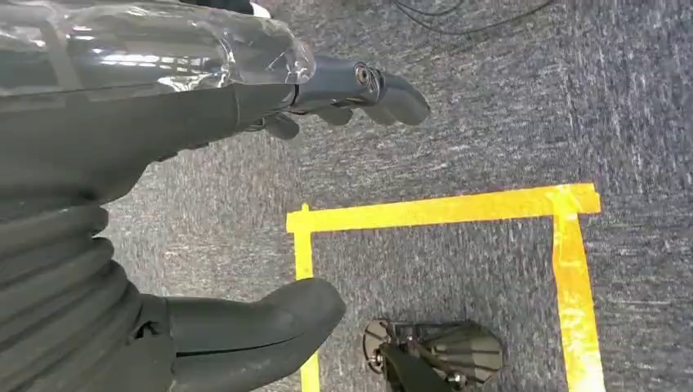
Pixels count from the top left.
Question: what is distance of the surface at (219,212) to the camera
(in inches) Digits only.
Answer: 31.5

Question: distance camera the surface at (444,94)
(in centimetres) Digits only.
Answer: 59.6

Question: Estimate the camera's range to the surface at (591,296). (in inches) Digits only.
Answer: 18.9

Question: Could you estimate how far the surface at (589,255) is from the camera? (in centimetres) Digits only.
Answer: 48.4

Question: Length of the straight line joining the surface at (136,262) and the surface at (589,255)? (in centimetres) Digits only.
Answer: 101.0

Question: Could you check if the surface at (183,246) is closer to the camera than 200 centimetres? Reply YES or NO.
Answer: YES

